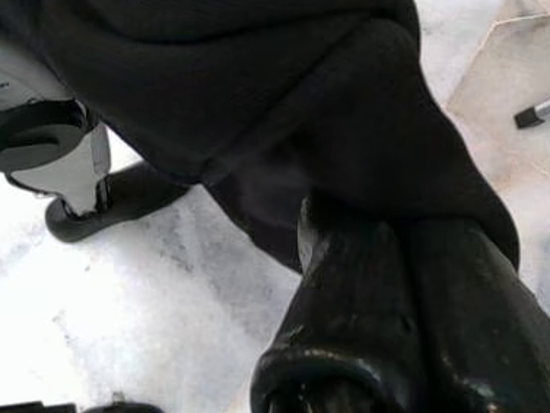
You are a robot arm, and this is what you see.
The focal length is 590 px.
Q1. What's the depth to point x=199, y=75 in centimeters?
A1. 7.5cm

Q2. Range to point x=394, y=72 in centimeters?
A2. 7.2cm

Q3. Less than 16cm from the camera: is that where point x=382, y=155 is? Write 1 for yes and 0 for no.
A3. 1

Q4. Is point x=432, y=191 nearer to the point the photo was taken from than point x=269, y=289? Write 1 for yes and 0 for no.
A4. 1

